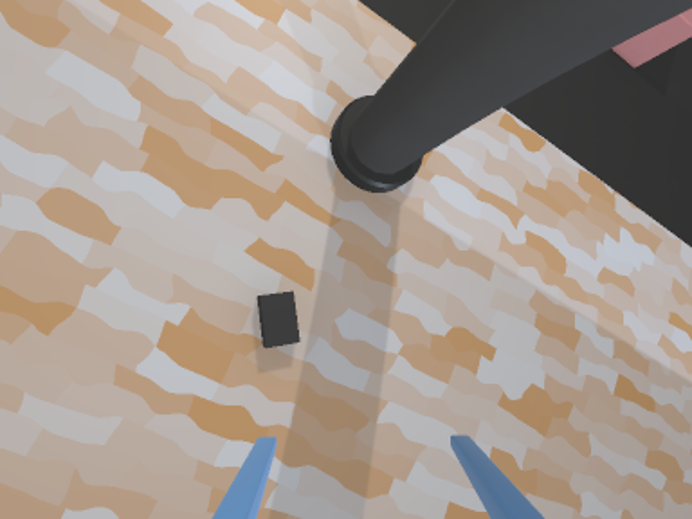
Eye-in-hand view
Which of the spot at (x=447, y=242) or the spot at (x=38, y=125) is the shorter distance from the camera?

the spot at (x=38, y=125)

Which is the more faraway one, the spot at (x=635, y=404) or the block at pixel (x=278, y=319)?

the spot at (x=635, y=404)

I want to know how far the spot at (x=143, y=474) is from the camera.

approx. 0.303 meters

